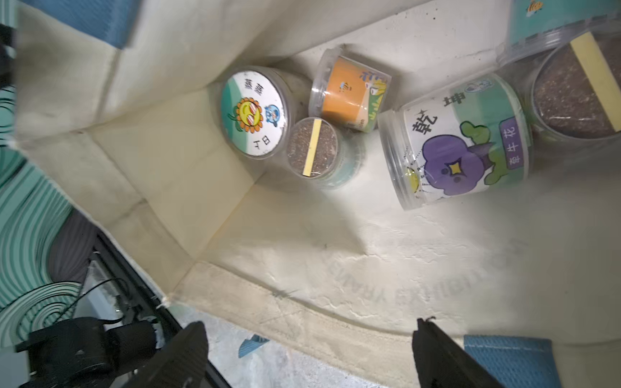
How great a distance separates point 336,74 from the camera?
22.2 cm

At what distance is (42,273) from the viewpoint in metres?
0.505

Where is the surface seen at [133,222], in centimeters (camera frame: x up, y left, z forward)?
(-1.8, 11.7, 15.7)

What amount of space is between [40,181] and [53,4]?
0.569 m

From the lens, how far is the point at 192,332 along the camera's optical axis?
90 millimetres

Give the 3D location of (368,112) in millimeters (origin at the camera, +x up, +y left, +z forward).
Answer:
(70, -54, 227)

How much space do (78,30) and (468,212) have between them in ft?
0.886

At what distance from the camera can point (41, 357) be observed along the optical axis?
0.266 m

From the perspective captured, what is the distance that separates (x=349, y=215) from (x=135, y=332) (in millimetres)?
370

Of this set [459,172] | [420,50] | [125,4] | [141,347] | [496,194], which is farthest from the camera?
[141,347]

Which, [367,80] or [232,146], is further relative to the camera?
[232,146]

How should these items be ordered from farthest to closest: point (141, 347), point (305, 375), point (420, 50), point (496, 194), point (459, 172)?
point (141, 347) → point (305, 375) → point (420, 50) → point (496, 194) → point (459, 172)

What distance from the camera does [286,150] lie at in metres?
0.236

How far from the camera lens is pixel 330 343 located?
182mm

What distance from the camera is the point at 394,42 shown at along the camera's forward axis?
0.778ft

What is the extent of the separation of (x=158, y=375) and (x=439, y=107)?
20.9 cm

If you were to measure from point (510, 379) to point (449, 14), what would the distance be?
254mm

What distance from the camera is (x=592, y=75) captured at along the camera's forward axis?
0.129m

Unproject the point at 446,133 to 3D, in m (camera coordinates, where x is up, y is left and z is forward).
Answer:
(0.039, -0.095, 0.172)

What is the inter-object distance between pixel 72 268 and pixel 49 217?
0.126m

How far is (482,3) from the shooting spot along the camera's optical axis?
20.7 centimetres

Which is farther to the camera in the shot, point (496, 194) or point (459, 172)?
point (496, 194)

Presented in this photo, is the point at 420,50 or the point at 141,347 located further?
the point at 141,347
